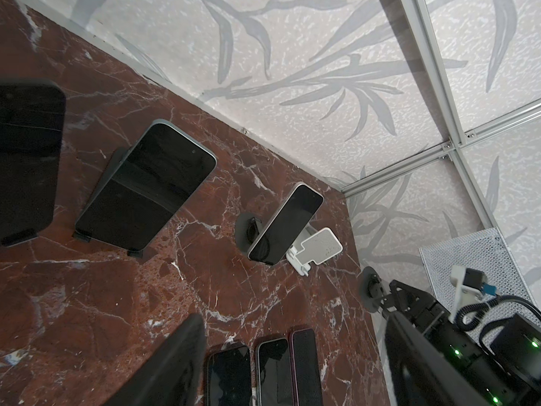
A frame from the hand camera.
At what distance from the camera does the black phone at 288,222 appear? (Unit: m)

approximately 0.420 meters

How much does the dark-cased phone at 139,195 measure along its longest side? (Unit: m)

approximately 0.146 meters

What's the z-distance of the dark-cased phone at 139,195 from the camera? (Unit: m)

approximately 0.258 meters

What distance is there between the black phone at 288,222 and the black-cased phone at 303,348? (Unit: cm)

approximately 22.7 centimeters

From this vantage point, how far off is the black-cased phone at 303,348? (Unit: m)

approximately 0.464 meters

